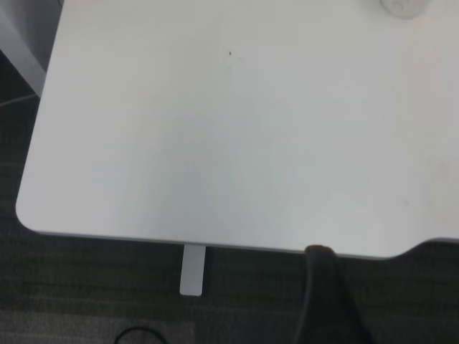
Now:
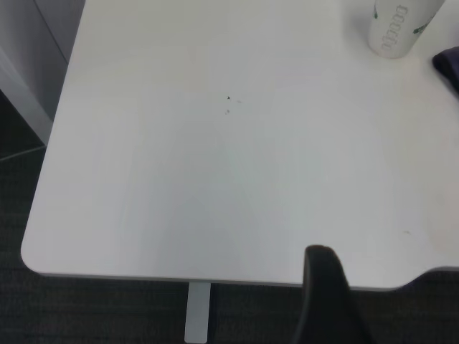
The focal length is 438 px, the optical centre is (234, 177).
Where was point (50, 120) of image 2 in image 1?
[43, 70]
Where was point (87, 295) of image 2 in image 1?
[85, 246]
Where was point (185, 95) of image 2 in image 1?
[184, 51]
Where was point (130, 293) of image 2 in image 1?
[127, 245]
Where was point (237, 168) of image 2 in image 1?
[236, 130]
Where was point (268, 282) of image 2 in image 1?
[263, 247]
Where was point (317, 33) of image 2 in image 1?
out of view
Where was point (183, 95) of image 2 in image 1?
[182, 51]
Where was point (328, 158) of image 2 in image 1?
[331, 122]
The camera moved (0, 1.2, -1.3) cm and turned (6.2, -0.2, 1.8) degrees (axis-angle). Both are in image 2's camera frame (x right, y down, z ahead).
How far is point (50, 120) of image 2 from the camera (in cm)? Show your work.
Same point in image 1: (43, 70)
Lens distortion: small
With the camera's turn undone = (43, 70) rotated by (-6.2, 0.2, -1.8) degrees = (46, 125)
Parallax in y = 125 − 120 = 5 px, too small to triangulate
Depth by eye ≈ 68.5 cm
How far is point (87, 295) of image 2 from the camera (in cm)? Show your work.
Same point in image 1: (85, 246)
Lens distortion: small
With the camera's turn undone = (85, 246) rotated by (-6.2, 0.2, -1.8) degrees = (86, 300)
Parallax in y = 300 − 295 = 5 px, too small to triangulate
Depth by eye ≈ 121.7 cm
